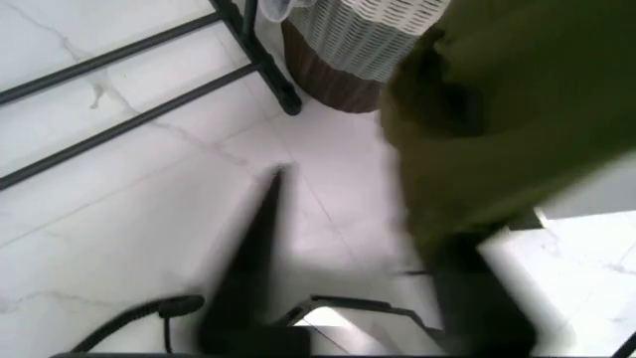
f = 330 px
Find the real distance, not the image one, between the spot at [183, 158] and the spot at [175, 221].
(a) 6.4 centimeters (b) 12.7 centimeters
(b) 12.7 centimeters
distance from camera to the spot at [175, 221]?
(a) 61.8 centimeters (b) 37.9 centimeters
(a) 61.8 centimeters
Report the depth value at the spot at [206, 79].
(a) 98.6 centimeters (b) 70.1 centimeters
(b) 70.1 centimeters
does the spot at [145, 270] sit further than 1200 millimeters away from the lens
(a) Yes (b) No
(b) No
